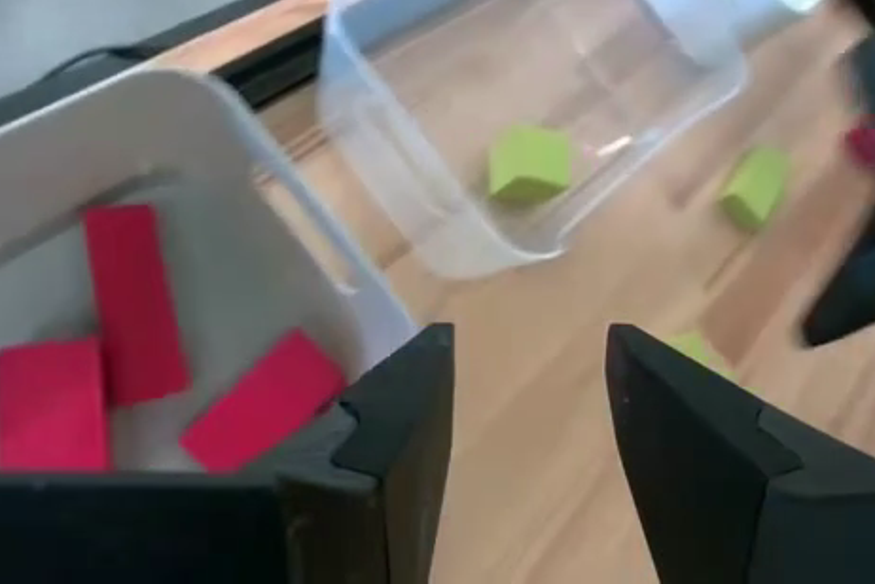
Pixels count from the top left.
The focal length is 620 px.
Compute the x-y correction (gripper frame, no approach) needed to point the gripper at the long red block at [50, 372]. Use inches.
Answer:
left 6.2, down 2.2
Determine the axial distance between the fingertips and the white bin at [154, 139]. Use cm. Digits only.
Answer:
12.8
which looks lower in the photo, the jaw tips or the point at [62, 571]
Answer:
the point at [62, 571]
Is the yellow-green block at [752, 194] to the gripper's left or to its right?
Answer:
right
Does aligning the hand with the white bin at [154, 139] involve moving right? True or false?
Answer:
false
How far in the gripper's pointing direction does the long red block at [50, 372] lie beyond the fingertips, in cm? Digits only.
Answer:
8.2
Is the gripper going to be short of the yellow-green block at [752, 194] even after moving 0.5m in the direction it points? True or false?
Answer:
false
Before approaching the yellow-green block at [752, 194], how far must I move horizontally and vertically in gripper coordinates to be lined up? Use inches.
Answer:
right 6.4, down 1.8
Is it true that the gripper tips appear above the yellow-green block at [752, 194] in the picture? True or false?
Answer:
false
